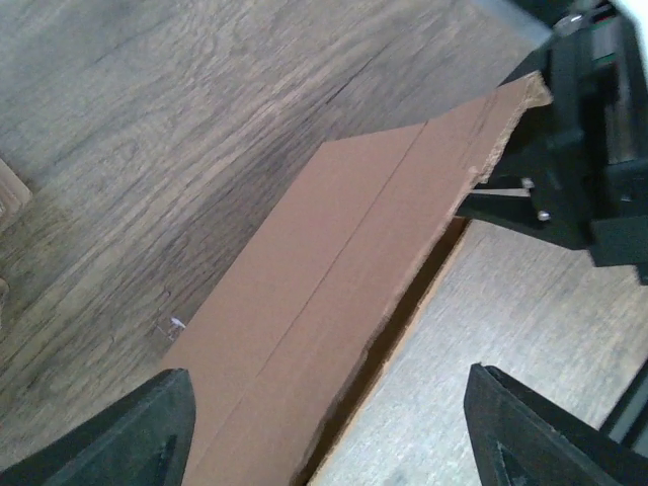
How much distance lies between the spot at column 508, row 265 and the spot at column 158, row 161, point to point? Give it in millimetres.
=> 263 millimetres
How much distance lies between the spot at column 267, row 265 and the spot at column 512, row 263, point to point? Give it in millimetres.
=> 188 millimetres
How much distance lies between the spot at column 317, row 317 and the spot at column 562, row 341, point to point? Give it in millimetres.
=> 227 millimetres
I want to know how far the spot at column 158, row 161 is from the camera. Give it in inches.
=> 11.0 inches
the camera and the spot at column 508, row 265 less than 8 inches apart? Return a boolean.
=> False
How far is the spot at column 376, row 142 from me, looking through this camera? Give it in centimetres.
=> 18.6 centimetres
